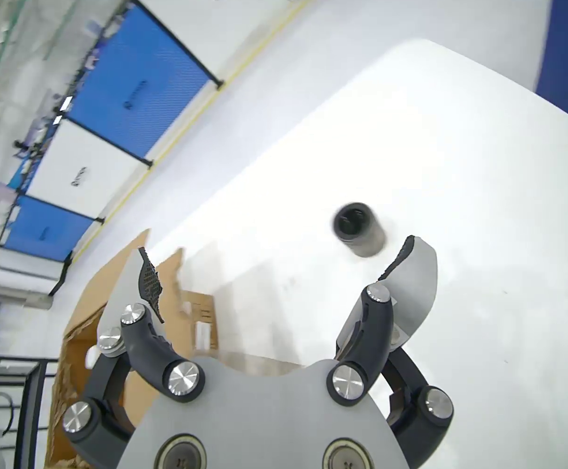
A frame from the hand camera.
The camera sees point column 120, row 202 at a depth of 124.5 inches.
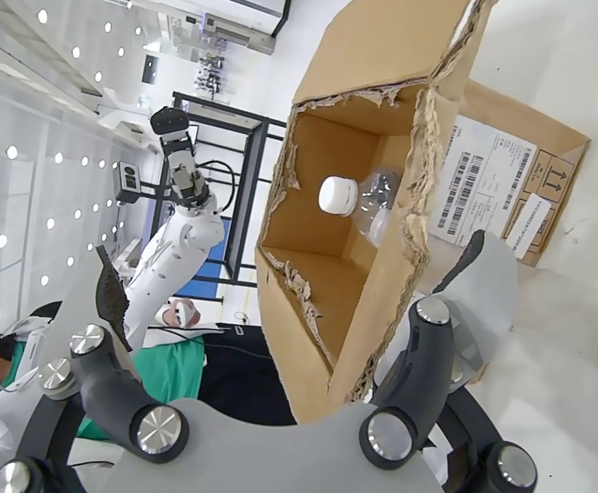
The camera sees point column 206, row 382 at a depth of 32.2 inches.
